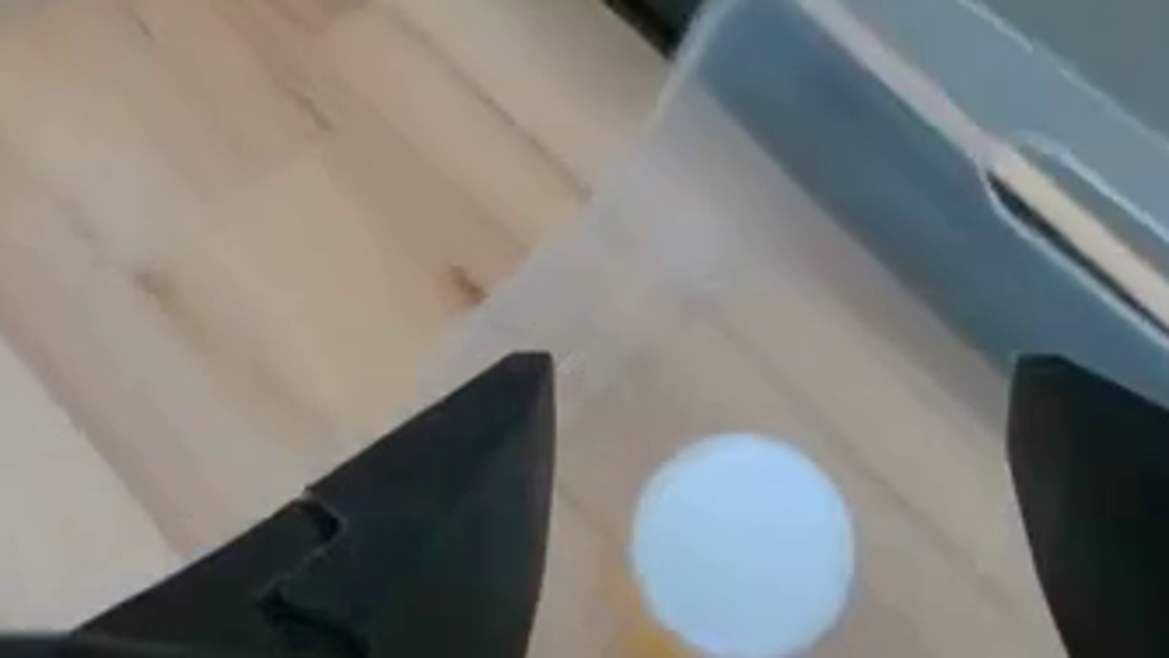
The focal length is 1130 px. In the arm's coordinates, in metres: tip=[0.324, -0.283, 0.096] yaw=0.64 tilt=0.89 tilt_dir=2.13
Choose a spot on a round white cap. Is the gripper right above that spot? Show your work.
Round white cap: pixel (740, 540)
Spot straight below the gripper: (765, 456)
Error right in the picture ≈ -0.003 m
Error up in the picture ≈ -0.009 m
Picture right, in the arm's axes = (cos(yaw), sin(yaw)) = (cos(0.64), sin(0.64)) = (0.802, 0.597)
Picture up, in the arm's axes = (-sin(yaw), cos(yaw)) = (-0.597, 0.802)
Move = error right × picture right + error up × picture up = -0.003 × (0.802, 0.597) + (-0.009) × (-0.597, 0.802) = (0.003, -0.009) m
New position = tip + move = (0.324, -0.283) + (0.003, -0.009) = (0.327, -0.292) m
Distance to move = √(0.003² + (-0.009)²) = 0.009 m
Lined up (within 0.02 m)? 0.009 < 0.02, so yes
